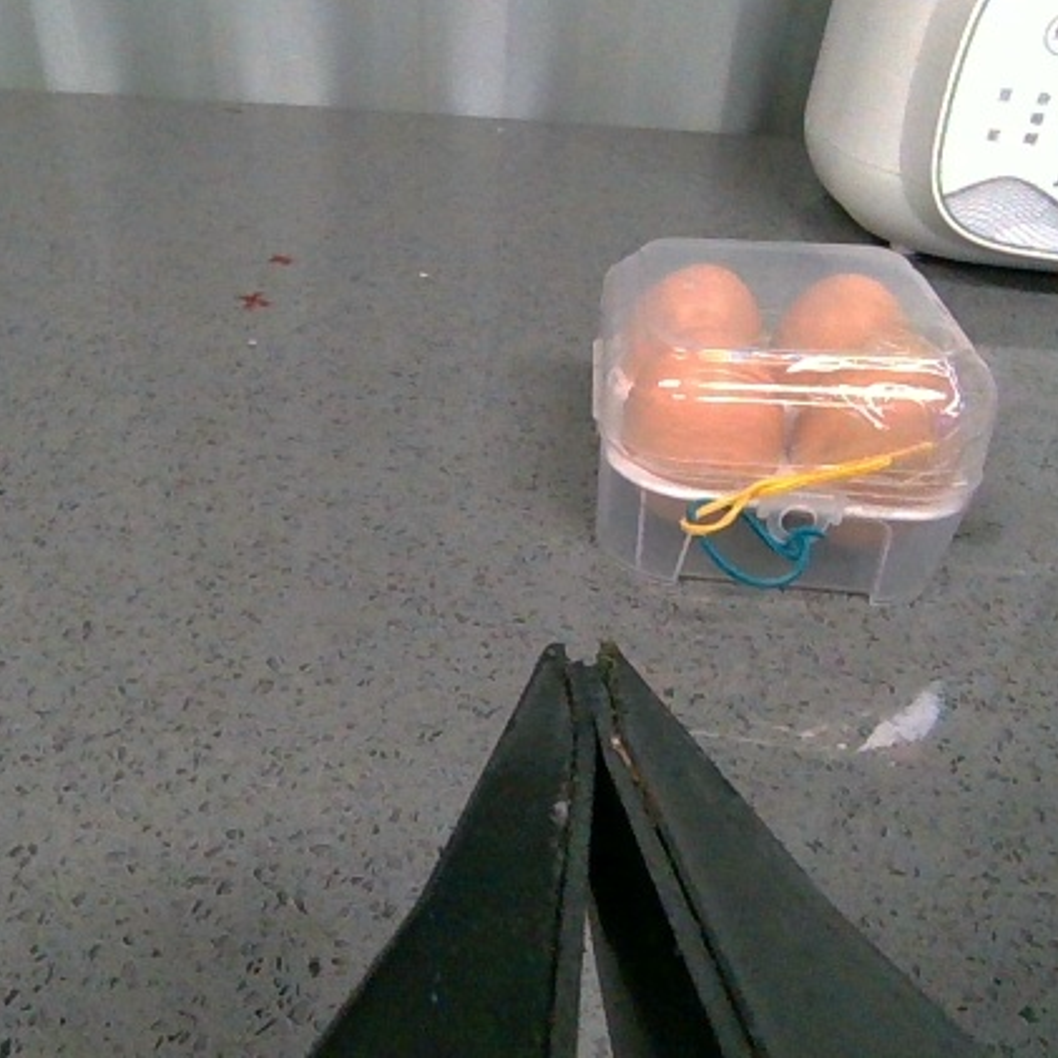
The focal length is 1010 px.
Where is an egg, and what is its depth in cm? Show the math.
Location: (848, 315)
Edges: (787, 312), (903, 312)
Span in the image = 903 - 787 = 116 px
Real span ≈ 3.2 cm
Depth = focal length × real span / span in the image = 1010 × 3.2 / 116 = 27.9 cm
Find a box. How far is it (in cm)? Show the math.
Location: (787, 380)
Edges: (593, 408), (992, 431)
Span in the image = √((992 - 593)² + (431 - 408)²) = 400 px
Real span ≈ 9.9 cm
Depth = focal length × real span / span in the image = 1010 × 9.9 / 400 = 25.0 cm
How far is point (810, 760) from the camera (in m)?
0.220
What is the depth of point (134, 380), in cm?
35.6
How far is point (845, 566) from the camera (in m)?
0.263
